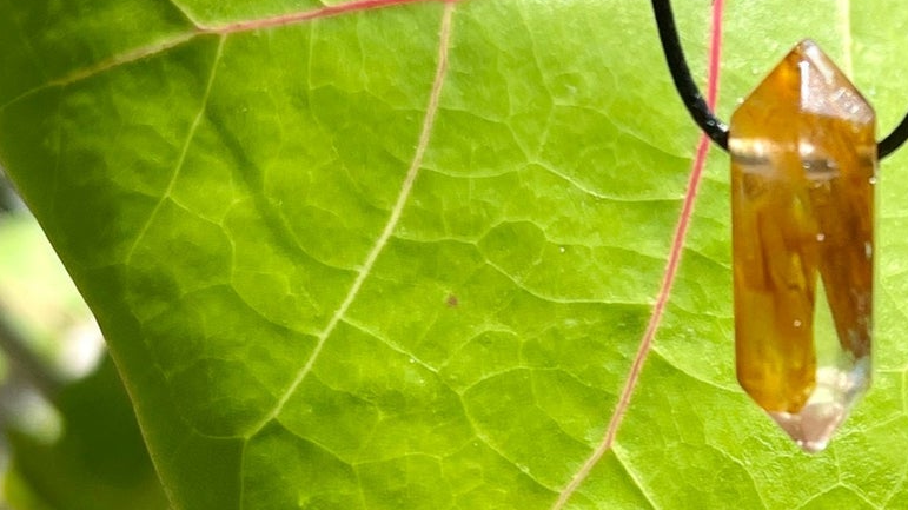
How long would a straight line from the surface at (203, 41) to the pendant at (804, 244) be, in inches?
2.1 in.
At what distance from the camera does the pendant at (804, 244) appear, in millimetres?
198 mm.
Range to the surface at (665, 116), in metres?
0.211 m.
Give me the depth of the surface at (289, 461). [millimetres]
203 mm.
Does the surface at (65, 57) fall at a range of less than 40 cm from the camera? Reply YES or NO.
YES.
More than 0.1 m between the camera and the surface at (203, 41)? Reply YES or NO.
YES.
